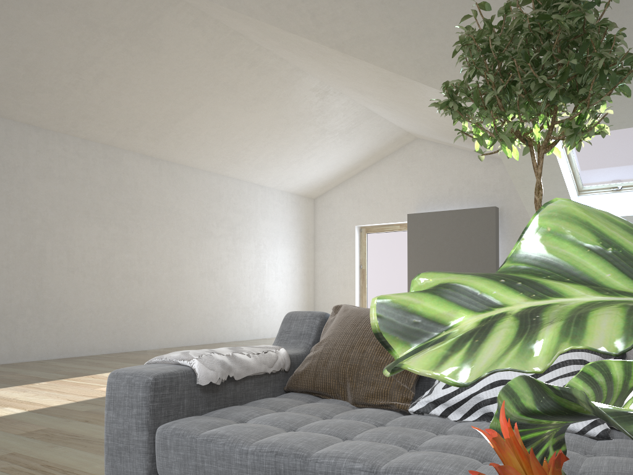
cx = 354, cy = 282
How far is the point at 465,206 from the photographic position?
9.64 m

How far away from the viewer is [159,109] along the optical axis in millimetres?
6926

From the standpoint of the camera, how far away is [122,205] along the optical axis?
7480 mm

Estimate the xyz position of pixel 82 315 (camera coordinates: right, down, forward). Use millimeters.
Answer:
(-3449, 407, 6958)

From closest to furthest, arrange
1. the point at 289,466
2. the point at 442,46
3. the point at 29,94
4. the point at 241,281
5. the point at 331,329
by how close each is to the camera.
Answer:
the point at 289,466, the point at 331,329, the point at 442,46, the point at 29,94, the point at 241,281

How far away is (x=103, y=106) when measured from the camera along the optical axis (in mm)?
6534

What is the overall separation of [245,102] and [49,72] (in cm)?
239

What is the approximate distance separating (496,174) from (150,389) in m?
8.68

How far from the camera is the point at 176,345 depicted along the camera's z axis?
324 inches

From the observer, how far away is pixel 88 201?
7052 millimetres

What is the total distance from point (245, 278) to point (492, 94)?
788cm

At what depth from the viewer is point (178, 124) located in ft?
24.2

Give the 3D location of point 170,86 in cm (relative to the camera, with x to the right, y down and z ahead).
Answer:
(-221, -236, 658)

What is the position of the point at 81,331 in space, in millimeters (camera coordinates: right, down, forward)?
(-3453, 618, 6950)

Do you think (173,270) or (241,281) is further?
(241,281)

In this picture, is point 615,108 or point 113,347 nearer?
point 615,108

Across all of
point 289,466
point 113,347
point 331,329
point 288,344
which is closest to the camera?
point 289,466

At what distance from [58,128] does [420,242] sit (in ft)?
19.0

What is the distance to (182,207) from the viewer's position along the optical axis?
8.37m

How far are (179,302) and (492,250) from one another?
16.6 ft

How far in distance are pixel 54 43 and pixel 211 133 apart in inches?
102

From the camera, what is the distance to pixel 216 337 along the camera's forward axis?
8.92 metres

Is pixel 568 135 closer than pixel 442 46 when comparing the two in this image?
Yes
